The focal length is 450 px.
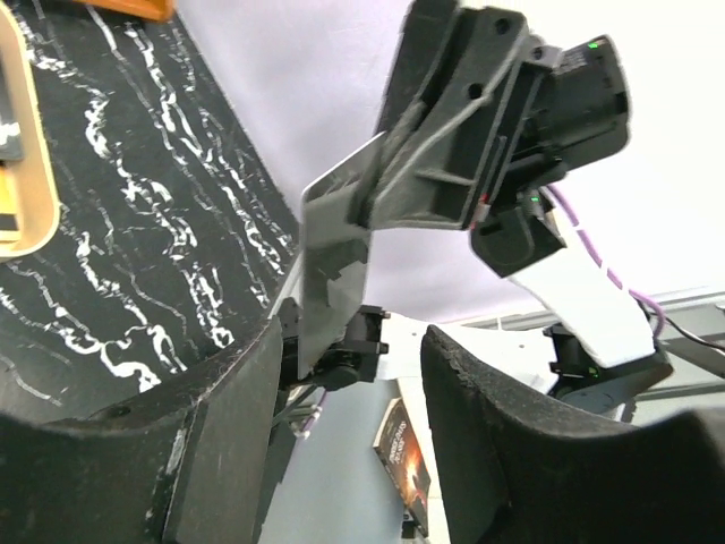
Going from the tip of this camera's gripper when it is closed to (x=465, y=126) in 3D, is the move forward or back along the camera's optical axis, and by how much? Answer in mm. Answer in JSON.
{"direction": "forward", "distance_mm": 48}

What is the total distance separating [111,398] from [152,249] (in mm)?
142

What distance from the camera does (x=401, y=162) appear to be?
6.81 inches

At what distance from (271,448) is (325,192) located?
439mm

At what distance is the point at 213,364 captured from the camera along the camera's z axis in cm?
10.4

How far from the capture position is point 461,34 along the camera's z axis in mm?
202

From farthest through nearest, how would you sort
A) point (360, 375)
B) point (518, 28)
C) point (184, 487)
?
1. point (360, 375)
2. point (518, 28)
3. point (184, 487)

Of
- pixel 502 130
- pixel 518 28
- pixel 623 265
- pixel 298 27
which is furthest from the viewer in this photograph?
pixel 623 265

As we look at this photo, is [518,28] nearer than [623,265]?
Yes

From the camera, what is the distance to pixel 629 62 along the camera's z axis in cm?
51.9

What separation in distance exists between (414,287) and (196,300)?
45.7cm

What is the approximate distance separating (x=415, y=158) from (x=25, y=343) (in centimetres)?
29.4

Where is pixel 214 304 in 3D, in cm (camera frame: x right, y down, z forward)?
(-15.3, 3.2, 48.7)

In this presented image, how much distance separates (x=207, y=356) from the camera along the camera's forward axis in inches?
18.07

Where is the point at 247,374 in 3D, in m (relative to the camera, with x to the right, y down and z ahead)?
(-0.025, 0.023, 0.104)

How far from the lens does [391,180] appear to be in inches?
6.65

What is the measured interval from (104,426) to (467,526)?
2.64 inches

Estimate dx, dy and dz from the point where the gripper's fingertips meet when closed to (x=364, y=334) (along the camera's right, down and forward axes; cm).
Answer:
(1.2, 4.6, 33.5)

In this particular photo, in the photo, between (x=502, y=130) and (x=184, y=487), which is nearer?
(x=184, y=487)

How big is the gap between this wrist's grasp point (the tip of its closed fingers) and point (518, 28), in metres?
0.151

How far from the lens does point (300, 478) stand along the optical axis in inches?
21.88

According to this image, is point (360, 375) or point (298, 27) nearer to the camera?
point (360, 375)

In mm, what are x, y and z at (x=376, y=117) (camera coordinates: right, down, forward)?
(32, -228, 642)

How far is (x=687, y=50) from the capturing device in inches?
19.79

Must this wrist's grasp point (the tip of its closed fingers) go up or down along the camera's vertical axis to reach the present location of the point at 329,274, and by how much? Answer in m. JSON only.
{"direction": "up", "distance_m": 0.019}

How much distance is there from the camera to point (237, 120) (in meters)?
0.616

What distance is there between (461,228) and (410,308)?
0.653 metres
